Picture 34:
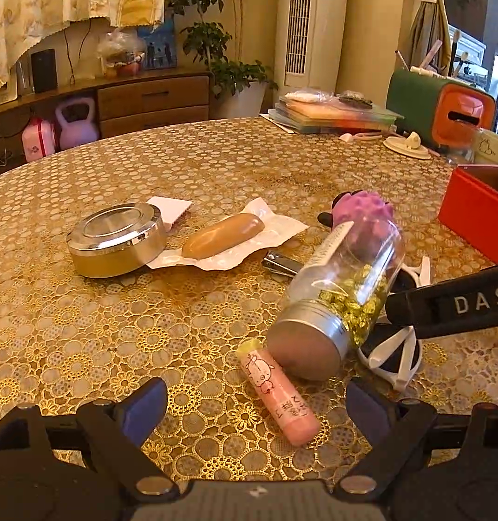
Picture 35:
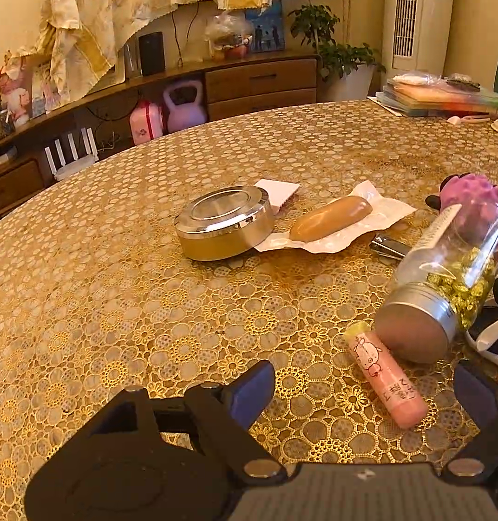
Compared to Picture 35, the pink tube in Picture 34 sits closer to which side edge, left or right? Left
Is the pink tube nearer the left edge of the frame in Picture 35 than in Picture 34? No
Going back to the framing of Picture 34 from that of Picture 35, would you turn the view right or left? Right
